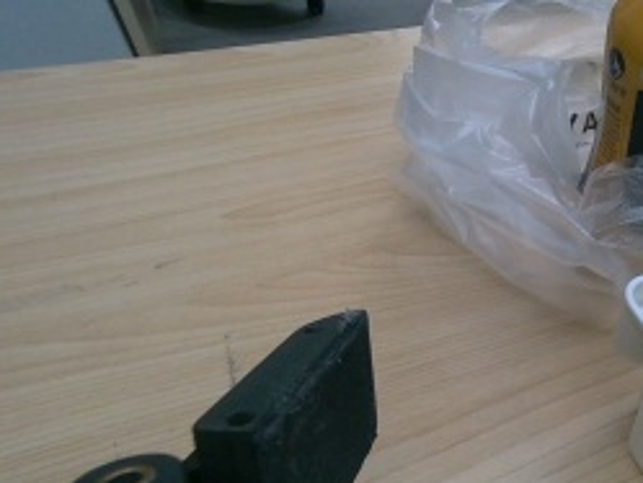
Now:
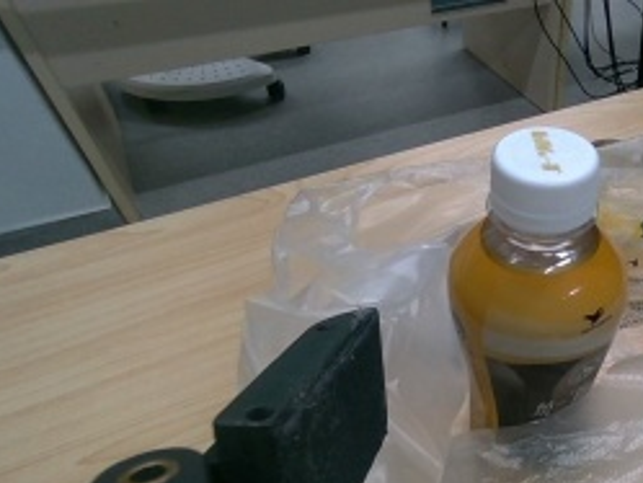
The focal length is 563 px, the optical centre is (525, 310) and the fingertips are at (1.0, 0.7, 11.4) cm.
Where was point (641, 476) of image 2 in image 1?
out of view
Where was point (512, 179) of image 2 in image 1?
out of view
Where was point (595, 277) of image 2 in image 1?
out of view
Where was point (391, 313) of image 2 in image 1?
[536, 83]
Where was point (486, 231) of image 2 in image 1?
out of view
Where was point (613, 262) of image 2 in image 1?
out of view
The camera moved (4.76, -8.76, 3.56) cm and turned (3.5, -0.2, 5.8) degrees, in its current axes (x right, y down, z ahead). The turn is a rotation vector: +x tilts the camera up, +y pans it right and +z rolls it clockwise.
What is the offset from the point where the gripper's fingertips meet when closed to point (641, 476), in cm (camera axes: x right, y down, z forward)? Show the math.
Same point in image 1: out of view, so can't triangulate
Depth by eye ~ 17.0 cm
Right of the camera = (x - centre x) * depth / focal length = (641 - 525) * 17.0 / 563 = 3.5 cm
Down from the camera = (y - centre y) * depth / focal length = (476 - 310) * 17.0 / 563 = 5.0 cm
Offset = (right, down, depth) - fingertips = (3.5, 5.0, 17.0) - (1.0, 0.7, 11.4) = (2.5, 4.3, 5.6) cm
Is that point where the fingertips would close? no
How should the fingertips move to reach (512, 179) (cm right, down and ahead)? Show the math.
Same point in image 1: out of view, so can't triangulate
Depth by eye ~ 14.6 cm
Right of the camera = (x - centre x) * depth / focal length = (512 - 525) * 14.6 / 563 = -0.3 cm
Down from the camera = (y - centre y) * depth / focal length = (179 - 310) * 14.6 / 563 = -3.4 cm
Offset = (right, down, depth) - fingertips = (-0.3, -3.4, 14.6) - (1.0, 0.7, 11.4) = (-1.3, -4.1, 3.2) cm
Is that point where the fingertips would close? no
